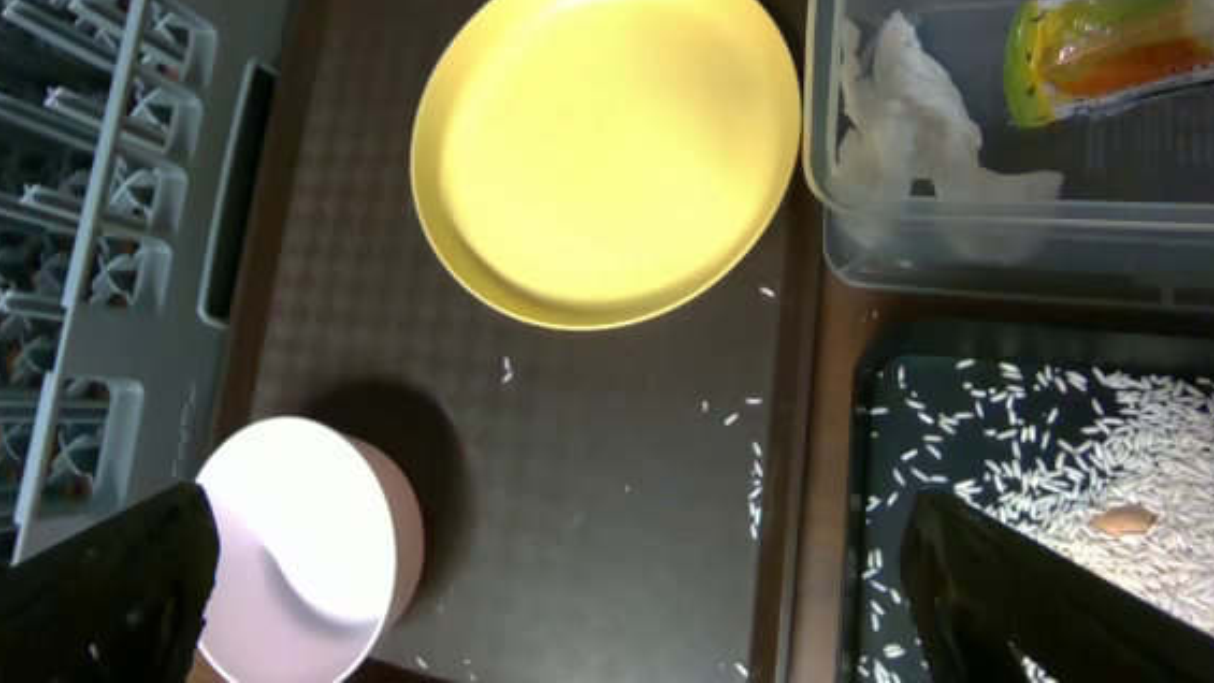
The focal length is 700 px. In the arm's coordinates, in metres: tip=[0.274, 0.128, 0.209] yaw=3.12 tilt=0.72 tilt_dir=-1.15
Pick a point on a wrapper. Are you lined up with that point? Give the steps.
Wrapper: pixel (1118, 44)
Going straight down, the gripper lands at: (732, 477)
Gap right in the image ≈ 0.149 m
Gap up in the image ≈ 0.158 m
Image right, in the arm's axes = (cos(yaw), sin(yaw)) = (cos(3.12), sin(3.12)) = (-1.000, 0.022)
Image up, in the arm's axes = (-sin(yaw), cos(yaw)) = (-0.022, -1.000)
Move = gap right · image right + gap up · image up = 0.149 · (-1.000, 0.022) + 0.158 · (-0.022, -1.000) = (-0.152, -0.155) m
Target = tip + move = (0.274, 0.128) + (-0.152, -0.155) = (0.122, -0.027) m
Distance to move = √((-0.152)² + (-0.155)²) = 0.217 m
Lined up (within 0.02 m)? 0.217 ≥ 0.02, so no
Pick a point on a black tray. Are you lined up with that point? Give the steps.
Black tray: pixel (1075, 447)
Going straight down, the gripper lands at: (732, 477)
Gap right in the image ≈ 0.124 m
Gap up in the image ≈ 0.013 m
Image right, in the arm's axes = (cos(yaw), sin(yaw)) = (cos(3.12), sin(3.12)) = (-1.000, 0.022)
Image up, in the arm's axes = (-sin(yaw), cos(yaw)) = (-0.022, -1.000)
Move = gap right · image right + gap up · image up = 0.124 · (-1.000, 0.022) + 0.013 · (-0.022, -1.000) = (-0.124, -0.010) m
Target = tip + move = (0.274, 0.128) + (-0.124, -0.010) = (0.150, 0.118) m
Distance to move = √((-0.124)² + (-0.010)²) = 0.124 m
Lined up (within 0.02 m)? 0.124 ≥ 0.02, so no
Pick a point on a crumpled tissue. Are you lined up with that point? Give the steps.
Crumpled tissue: pixel (901, 125)
Going straight down, the gripper lands at: (732, 477)
Gap right in the image ≈ 0.074 m
Gap up in the image ≈ 0.138 m
Image right, in the arm's axes = (cos(yaw), sin(yaw)) = (cos(3.12), sin(3.12)) = (-1.000, 0.022)
Image up, in the arm's axes = (-sin(yaw), cos(yaw)) = (-0.022, -1.000)
Move = gap right · image right + gap up · image up = 0.074 · (-1.000, 0.022) + 0.138 · (-0.022, -1.000) = (-0.077, -0.136) m
Target = tip + move = (0.274, 0.128) + (-0.077, -0.136) = (0.197, -0.008) m
Distance to move = √((-0.077)² + (-0.136)²) = 0.156 m
Lined up (within 0.02 m)? 0.156 ≥ 0.02, so no
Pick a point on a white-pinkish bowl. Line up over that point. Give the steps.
White-pinkish bowl: pixel (297, 557)
Going straight down, the gripper lands at: (732, 477)
Gap right in the image ≈ -0.216 m
Gap up in the image ≈ -0.045 m
Image right, in the arm's axes = (cos(yaw), sin(yaw)) = (cos(3.12), sin(3.12)) = (-1.000, 0.022)
Image up, in the arm's axes = (-sin(yaw), cos(yaw)) = (-0.022, -1.000)
Move = gap right · image right + gap up · image up = -0.216 · (-1.000, 0.022) + (-0.045) · (-0.022, -1.000) = (0.217, 0.040) m
Target = tip + move = (0.274, 0.128) + (0.217, 0.040) = (0.491, 0.168) m
Distance to move = √(0.217² + 0.040²) = 0.221 m
Lined up before moving (within 0.02 m)? 0.221 ≥ 0.02, so no
